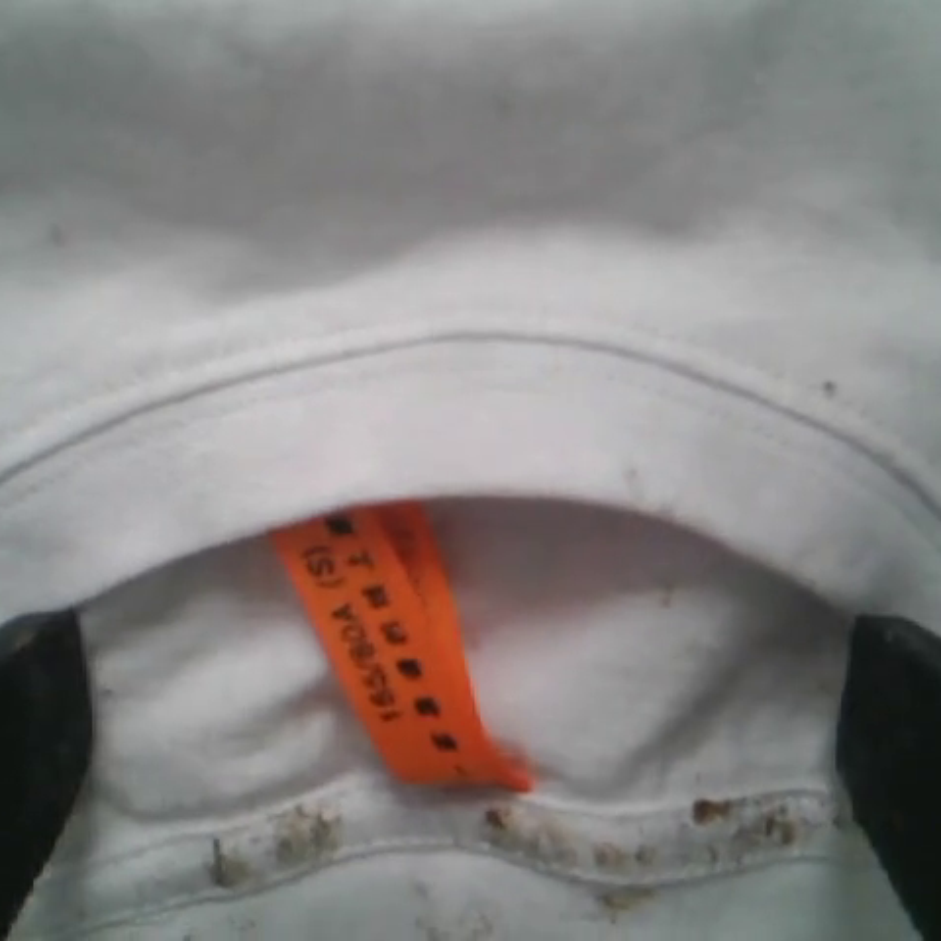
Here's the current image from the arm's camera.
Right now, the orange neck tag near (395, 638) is 1.1 cm from the gripper tips.
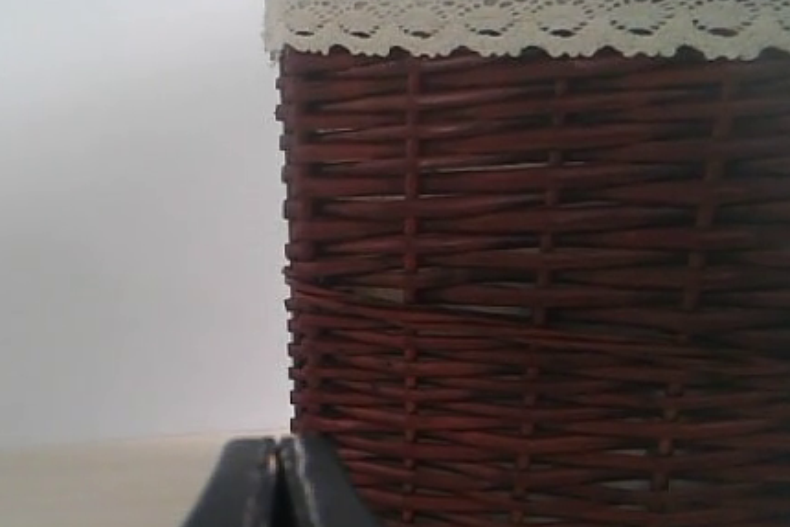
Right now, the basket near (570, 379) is 14.2 cm from the gripper tips.
